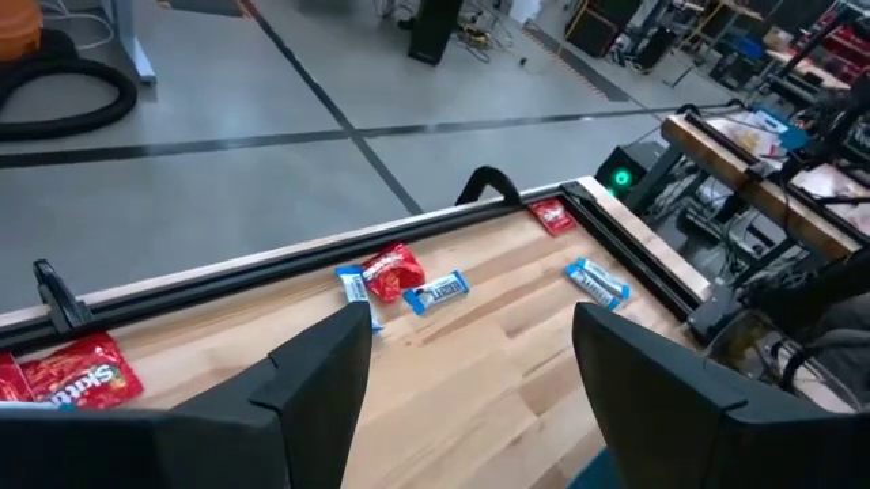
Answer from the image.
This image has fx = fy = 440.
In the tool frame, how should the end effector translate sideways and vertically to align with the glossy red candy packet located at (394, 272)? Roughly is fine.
6 centimeters to the left; 16 centimeters down
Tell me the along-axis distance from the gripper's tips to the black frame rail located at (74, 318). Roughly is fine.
about 22 centimeters
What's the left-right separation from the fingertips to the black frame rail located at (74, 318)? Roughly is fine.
32 centimeters to the left
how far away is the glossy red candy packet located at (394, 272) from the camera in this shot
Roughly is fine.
about 54 centimeters
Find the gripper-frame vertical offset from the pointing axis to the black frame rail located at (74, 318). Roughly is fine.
12 centimeters down
